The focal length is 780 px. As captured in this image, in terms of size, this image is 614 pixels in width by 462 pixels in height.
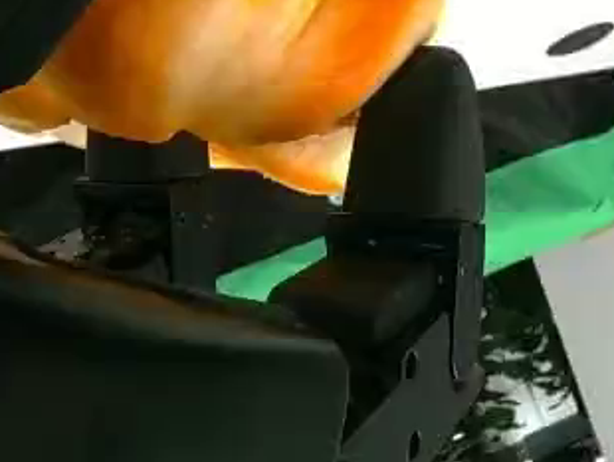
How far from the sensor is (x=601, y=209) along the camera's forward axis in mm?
932

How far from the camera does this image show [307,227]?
789 millimetres

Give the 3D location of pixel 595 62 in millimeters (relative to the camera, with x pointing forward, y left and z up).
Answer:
(636, -245, 143)

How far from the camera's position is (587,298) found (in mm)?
2421

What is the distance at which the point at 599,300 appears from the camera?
2.382 meters

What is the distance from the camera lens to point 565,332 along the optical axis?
2533mm

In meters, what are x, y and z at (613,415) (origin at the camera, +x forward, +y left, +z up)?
(2.427, -0.958, -0.575)

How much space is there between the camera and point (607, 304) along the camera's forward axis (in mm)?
2361

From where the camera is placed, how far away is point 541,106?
0.890 metres

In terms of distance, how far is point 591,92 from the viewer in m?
0.929

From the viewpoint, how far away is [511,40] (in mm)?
529
